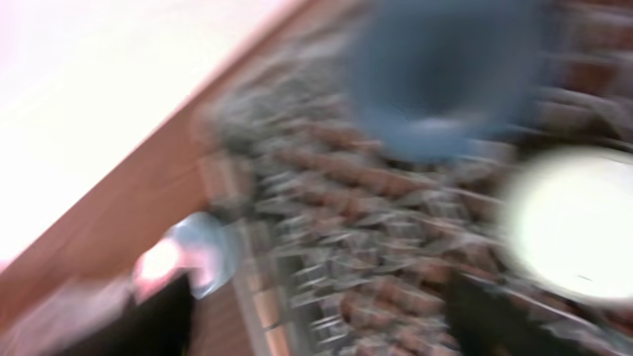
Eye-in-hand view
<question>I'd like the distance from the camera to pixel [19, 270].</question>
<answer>Approximately 80 cm.</answer>
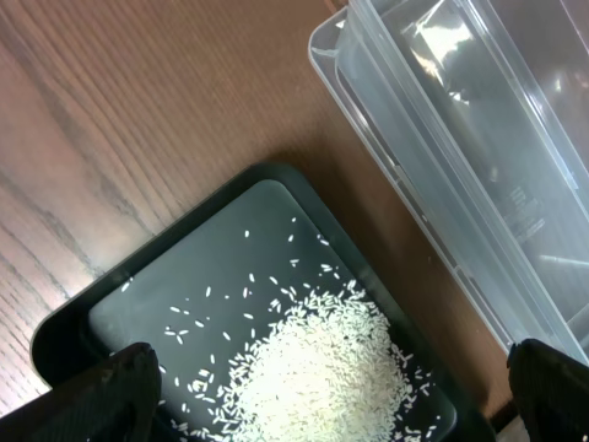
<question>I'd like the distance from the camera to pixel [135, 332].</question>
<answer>Approximately 28 cm.</answer>
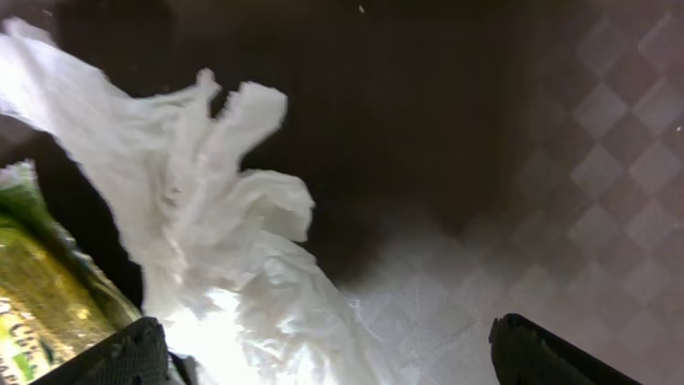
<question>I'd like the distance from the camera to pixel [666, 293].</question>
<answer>Approximately 13 cm.</answer>
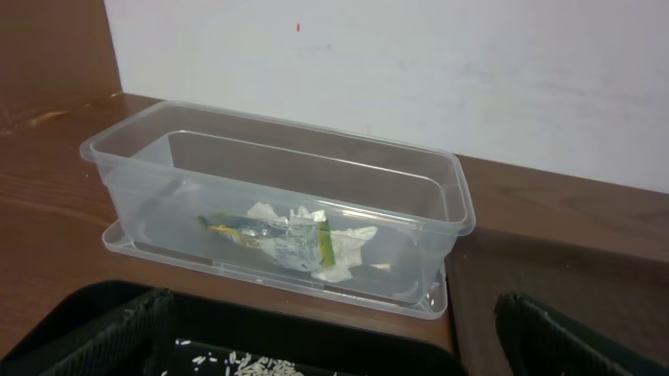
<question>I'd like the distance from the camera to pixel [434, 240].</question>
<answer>Approximately 26 cm.</answer>
